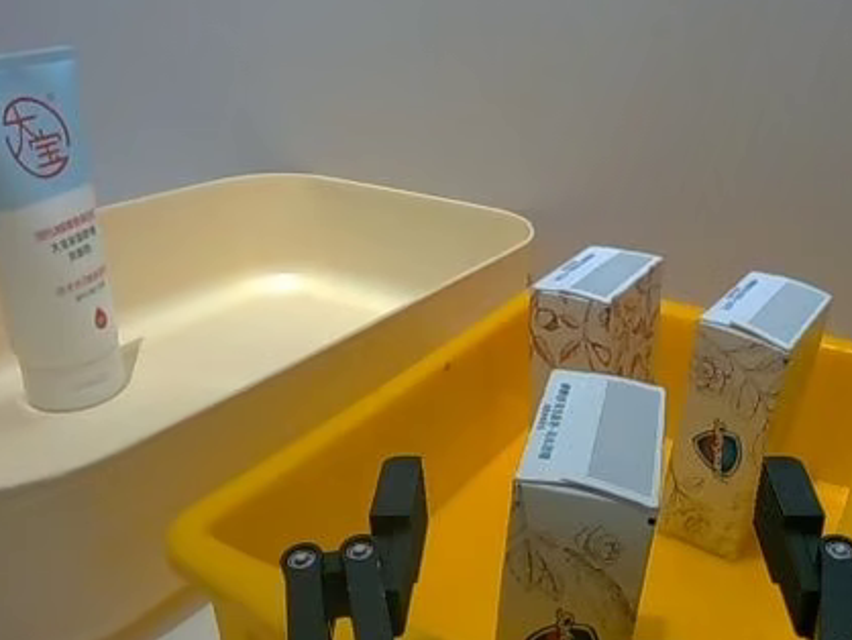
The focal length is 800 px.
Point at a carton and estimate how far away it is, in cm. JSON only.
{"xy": [759, 337], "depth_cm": 27.9}
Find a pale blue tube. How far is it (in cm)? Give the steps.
Pixel: (13, 102)
Edge pixels: (3, 56), (58, 408)
Size in the image = √((58 - 3)² + (408 - 56)²) = 356 px
Real size ≈ 17.4 cm
Distance from the camera = focal length · real size / size in the image = 800 · 17.4 / 356 = 39.1 cm
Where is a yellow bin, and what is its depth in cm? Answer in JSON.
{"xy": [455, 412], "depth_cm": 34.0}
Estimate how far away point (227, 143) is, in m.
0.612
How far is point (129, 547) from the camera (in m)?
0.263
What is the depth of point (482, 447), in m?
0.366
